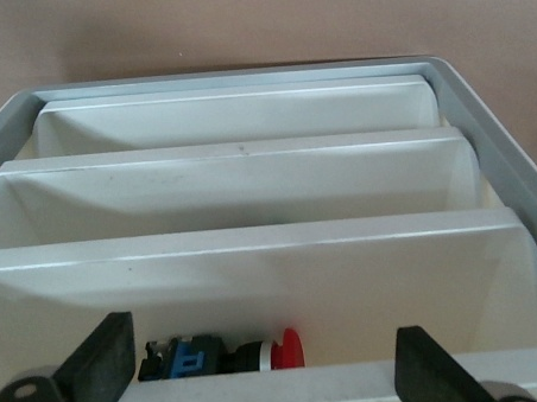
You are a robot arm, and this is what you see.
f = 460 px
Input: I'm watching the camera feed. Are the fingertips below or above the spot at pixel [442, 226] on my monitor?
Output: The fingertips appear below the spot at pixel [442, 226] in the picture.
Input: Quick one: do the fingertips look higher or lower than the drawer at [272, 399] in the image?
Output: In the image, the fingertips appear higher than the drawer at [272, 399].
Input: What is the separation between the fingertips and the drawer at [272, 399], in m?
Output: My estimate: 0.023 metres.
